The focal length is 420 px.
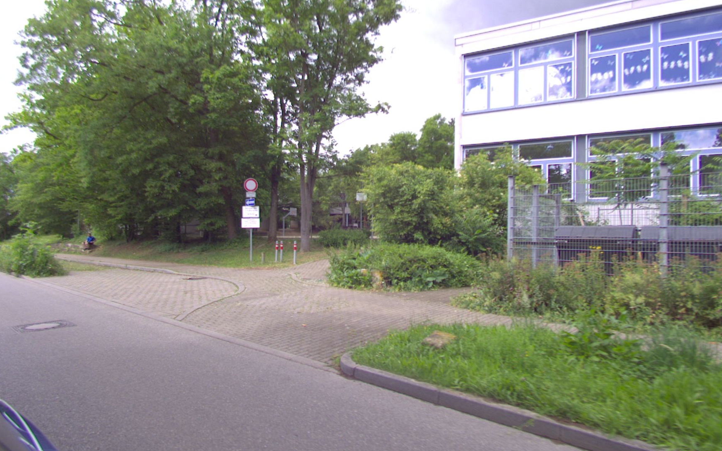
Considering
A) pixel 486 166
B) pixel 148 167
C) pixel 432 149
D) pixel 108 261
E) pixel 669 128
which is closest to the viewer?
pixel 486 166

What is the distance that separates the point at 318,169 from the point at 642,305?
15.8 metres

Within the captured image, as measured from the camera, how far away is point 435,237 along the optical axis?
11890mm

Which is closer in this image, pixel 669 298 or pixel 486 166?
pixel 669 298

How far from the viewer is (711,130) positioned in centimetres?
1481

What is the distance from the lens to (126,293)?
1119cm

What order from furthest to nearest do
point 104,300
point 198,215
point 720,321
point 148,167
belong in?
point 198,215 → point 148,167 → point 104,300 → point 720,321

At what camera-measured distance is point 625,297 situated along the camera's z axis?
5969mm

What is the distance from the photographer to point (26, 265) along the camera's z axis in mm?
15141

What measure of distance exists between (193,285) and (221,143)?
13.2 metres

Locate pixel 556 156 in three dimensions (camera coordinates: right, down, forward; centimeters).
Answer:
(902, -309, 1922)

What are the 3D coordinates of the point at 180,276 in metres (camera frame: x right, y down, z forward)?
(-6.89, 1.88, 15.81)

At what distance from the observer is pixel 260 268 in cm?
1686

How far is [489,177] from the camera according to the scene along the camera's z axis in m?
13.3

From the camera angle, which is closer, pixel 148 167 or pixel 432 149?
pixel 148 167

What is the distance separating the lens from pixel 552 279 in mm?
6819

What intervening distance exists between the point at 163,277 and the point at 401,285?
10634 millimetres

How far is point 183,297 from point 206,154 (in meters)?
17.2

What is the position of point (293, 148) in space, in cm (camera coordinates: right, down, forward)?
(-357, -397, 2199)

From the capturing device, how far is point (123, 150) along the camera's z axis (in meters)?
23.4

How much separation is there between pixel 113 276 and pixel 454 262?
1357 cm

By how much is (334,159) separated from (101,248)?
21.7 meters

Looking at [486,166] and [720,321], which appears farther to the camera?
[486,166]
